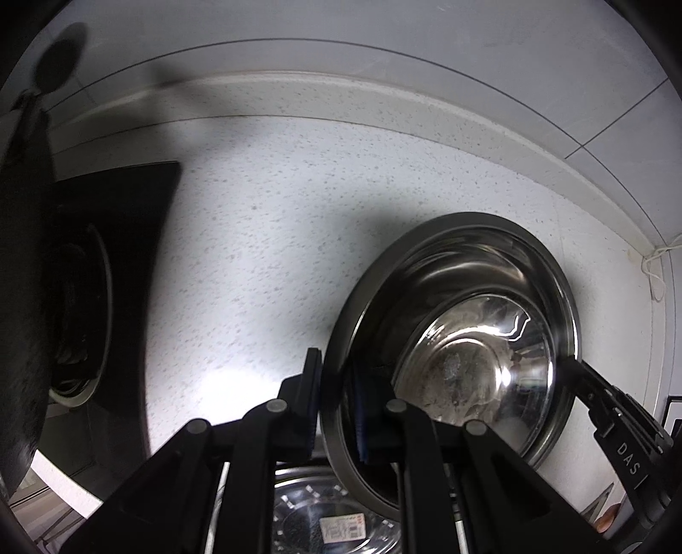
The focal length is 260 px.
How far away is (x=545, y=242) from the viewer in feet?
0.776

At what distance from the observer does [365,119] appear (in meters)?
0.217

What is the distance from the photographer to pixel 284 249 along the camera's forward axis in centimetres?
20.1

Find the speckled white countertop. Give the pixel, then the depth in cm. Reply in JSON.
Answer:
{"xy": [263, 255], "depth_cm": 19.9}

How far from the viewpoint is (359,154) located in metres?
0.220

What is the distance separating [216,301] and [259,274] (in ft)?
0.134

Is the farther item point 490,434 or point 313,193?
point 313,193

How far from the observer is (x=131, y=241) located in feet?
0.601

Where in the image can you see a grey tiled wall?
[384, 35]

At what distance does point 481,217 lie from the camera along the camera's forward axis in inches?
4.71

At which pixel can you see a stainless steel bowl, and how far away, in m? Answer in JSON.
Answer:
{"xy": [468, 324], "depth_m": 0.140}

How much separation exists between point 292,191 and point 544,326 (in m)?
0.220

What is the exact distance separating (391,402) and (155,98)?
0.328 metres

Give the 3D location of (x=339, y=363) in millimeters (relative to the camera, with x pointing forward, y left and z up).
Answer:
(99, 0, -29)

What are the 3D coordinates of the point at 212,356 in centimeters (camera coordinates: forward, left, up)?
(18.4, 9.8, -5.3)

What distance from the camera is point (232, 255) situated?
0.196m

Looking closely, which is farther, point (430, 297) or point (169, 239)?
point (169, 239)

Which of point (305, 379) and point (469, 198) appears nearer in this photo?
point (305, 379)

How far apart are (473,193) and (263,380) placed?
0.860ft

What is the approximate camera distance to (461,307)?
13.6 cm

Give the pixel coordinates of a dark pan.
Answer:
(25, 298)
